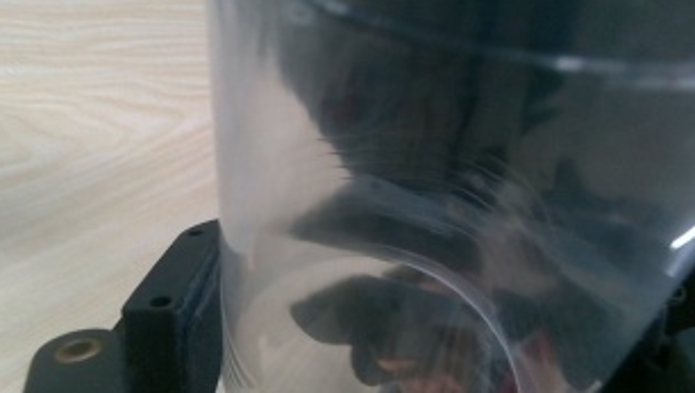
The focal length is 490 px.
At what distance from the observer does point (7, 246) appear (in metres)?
0.19

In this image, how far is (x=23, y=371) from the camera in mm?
172

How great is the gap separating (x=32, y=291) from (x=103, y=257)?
38 millimetres

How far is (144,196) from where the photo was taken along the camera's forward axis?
0.880ft

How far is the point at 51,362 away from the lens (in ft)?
0.20

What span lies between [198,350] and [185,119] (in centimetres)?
28.8

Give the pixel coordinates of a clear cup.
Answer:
(432, 291)

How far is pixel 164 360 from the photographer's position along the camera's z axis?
6.9 centimetres

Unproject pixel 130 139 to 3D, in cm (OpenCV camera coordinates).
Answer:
(-12.7, -3.3, 28.3)

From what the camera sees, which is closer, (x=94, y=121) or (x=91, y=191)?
(x=91, y=191)

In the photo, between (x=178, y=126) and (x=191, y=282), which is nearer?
(x=191, y=282)

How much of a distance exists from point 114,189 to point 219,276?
19.5 cm

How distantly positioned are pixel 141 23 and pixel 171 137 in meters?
0.10

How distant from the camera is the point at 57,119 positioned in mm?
247

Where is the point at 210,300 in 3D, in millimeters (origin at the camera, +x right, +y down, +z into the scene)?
(-23, 18, 82)

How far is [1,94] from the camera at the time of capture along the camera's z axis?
0.748ft

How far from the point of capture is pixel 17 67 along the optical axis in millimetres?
244

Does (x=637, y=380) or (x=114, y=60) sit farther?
(x=114, y=60)
